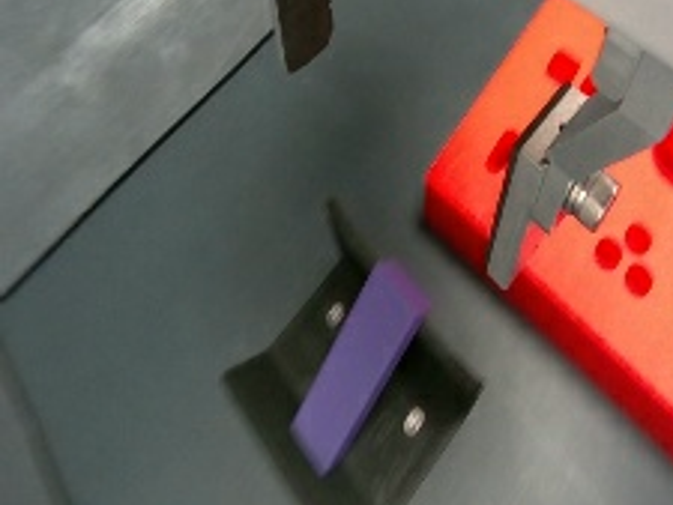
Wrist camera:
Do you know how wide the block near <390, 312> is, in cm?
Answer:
3.6 centimeters.
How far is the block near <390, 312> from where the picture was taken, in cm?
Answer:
25.5 centimeters.
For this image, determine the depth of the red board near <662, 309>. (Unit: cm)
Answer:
26.9 centimeters.
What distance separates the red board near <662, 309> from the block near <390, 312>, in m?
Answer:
0.159 meters.
